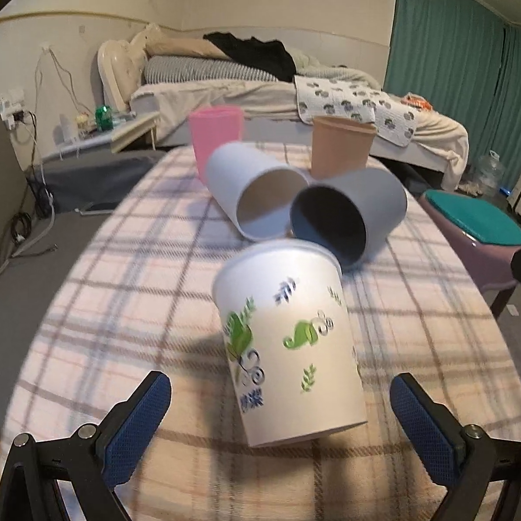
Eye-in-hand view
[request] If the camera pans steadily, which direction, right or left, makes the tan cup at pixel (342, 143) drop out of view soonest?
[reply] left
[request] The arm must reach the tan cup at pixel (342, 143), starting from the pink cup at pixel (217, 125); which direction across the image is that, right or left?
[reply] right
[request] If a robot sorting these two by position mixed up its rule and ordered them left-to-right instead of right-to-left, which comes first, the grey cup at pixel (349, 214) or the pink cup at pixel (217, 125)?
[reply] the pink cup
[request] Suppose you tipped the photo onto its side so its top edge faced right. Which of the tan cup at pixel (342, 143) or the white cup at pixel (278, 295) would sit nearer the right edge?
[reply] the tan cup
